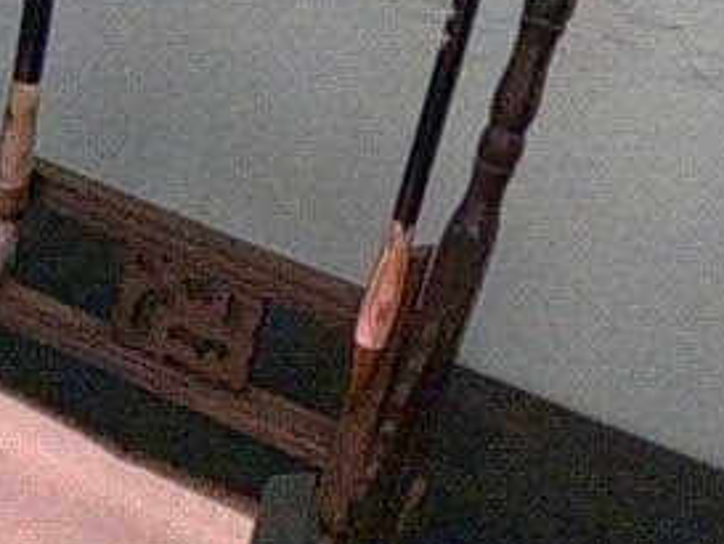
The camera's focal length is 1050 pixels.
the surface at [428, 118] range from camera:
0.267 metres
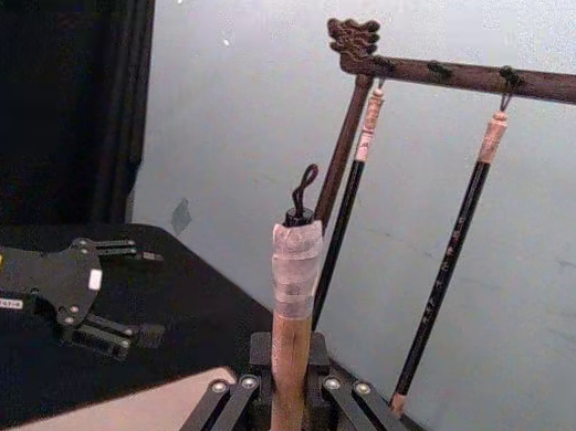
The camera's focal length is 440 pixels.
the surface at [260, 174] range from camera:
0.662 metres
